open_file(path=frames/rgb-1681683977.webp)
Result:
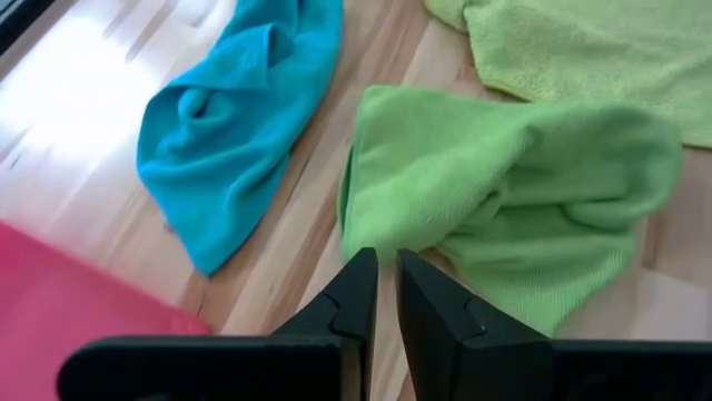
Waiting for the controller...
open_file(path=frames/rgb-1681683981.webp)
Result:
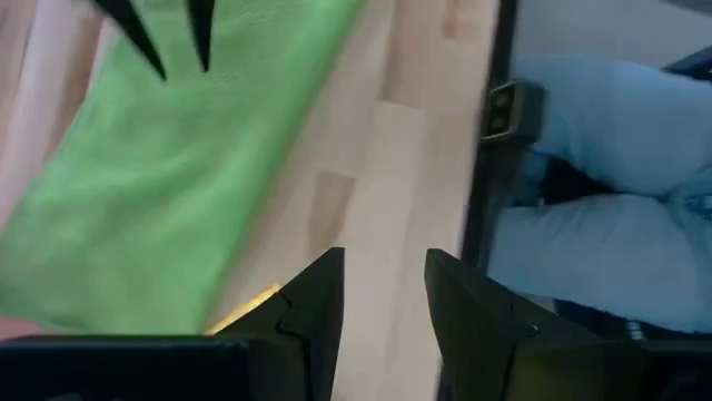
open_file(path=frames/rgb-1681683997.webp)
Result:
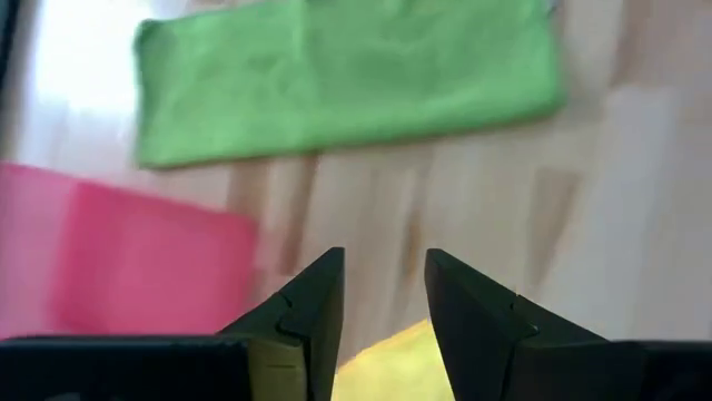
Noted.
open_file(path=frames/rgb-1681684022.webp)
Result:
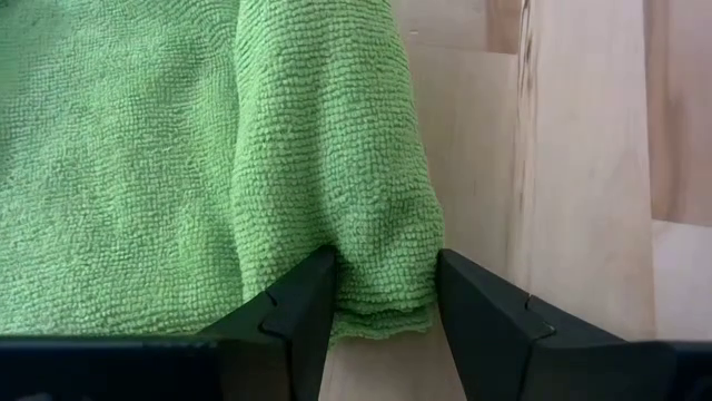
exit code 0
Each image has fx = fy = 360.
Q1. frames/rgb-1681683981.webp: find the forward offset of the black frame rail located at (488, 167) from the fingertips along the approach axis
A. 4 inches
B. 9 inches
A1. B

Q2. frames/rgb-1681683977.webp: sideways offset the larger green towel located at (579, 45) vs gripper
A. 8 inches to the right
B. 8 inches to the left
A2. A

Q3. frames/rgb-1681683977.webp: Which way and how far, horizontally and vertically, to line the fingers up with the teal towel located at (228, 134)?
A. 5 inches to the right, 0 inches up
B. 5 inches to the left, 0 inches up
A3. B

